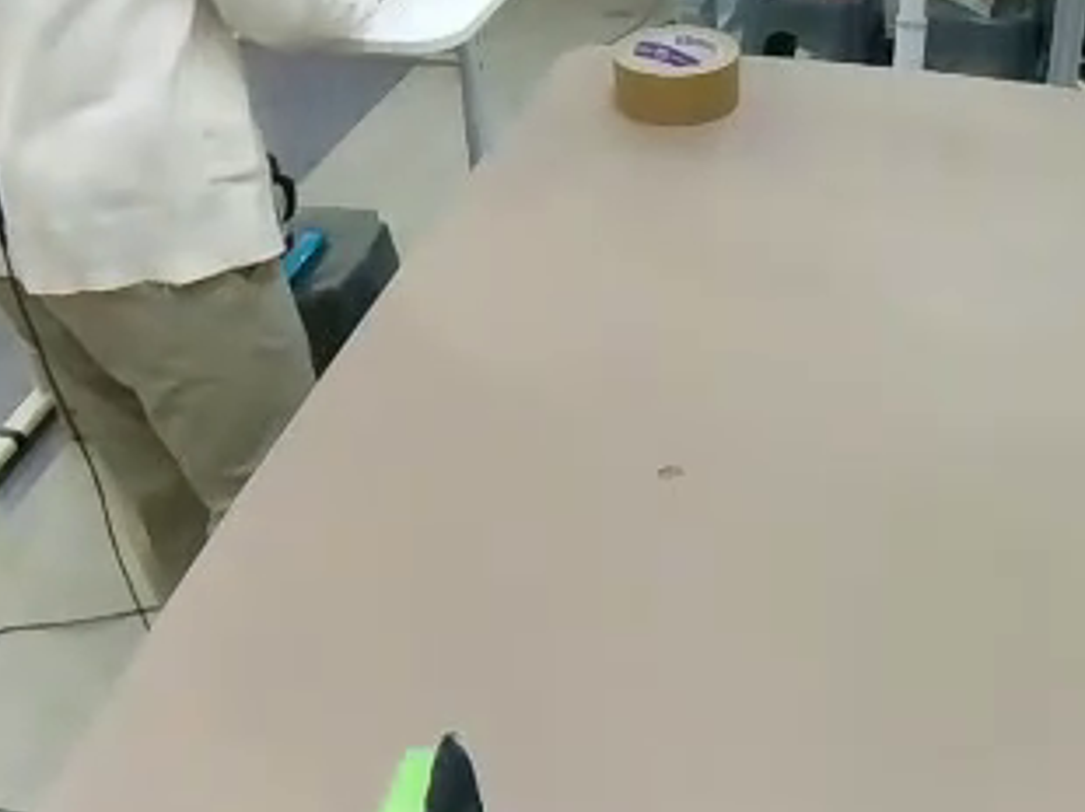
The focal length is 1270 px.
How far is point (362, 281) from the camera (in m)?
1.800
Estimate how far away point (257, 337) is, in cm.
119.4
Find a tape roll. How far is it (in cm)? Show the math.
Pixel: (670, 71)
Edge pixels: (617, 75), (736, 75)
Apparent span = 736 − 617 = 119 px
True span ≈ 10.1 cm
Depth = focal length × true span / apparent span = 1270 × 10.1 / 119 = 107.8 cm
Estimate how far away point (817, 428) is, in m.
0.758
